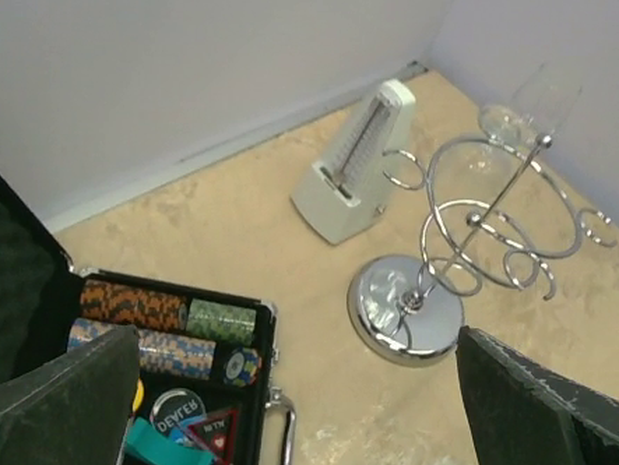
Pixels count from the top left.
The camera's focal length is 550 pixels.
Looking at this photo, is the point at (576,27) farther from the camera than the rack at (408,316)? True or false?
true
